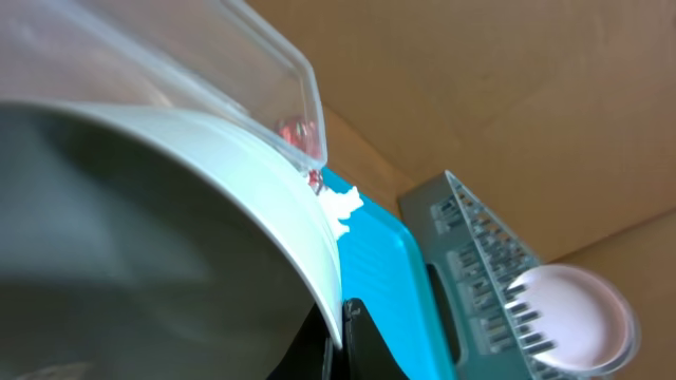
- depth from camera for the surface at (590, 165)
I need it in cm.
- Around 80.6 cm.
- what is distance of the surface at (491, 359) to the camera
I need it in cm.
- Around 41.3 cm.
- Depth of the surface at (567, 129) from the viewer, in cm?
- Around 73.0 cm.
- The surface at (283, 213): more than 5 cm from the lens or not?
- Yes.
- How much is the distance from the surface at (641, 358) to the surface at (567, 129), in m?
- Around 0.660 m.
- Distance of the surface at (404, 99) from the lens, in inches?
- Around 25.8 in.
